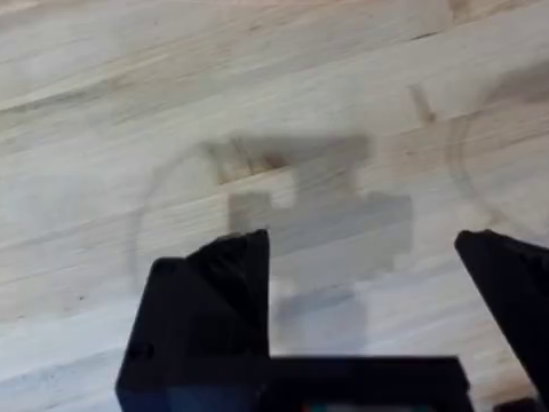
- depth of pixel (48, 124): 43.3 cm.
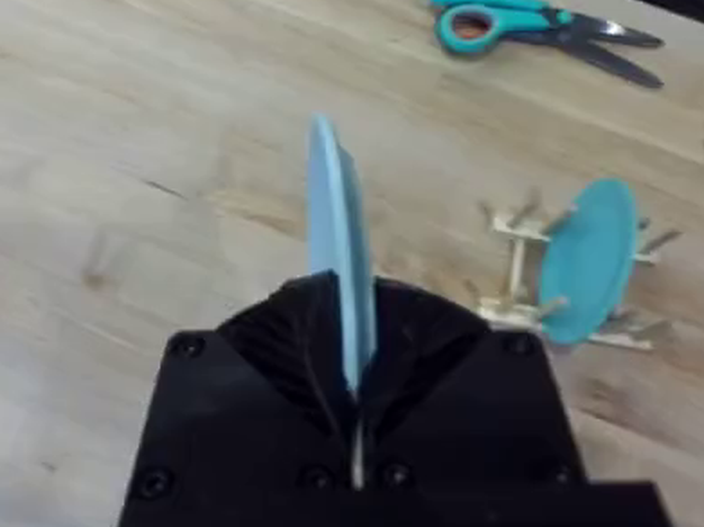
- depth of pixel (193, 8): 54.8 cm.
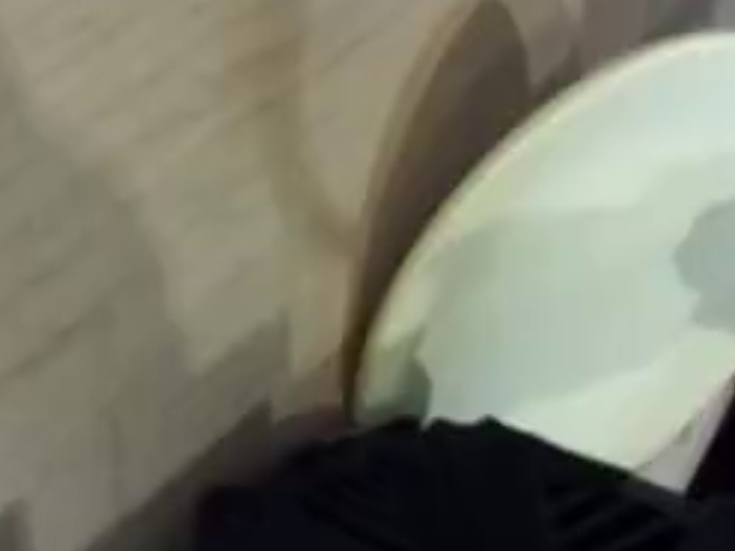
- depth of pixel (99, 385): 12.7 cm.
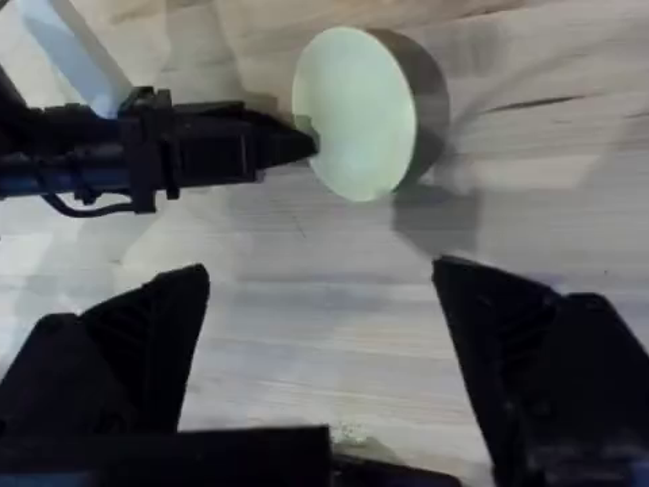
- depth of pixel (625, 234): 31.0 cm.
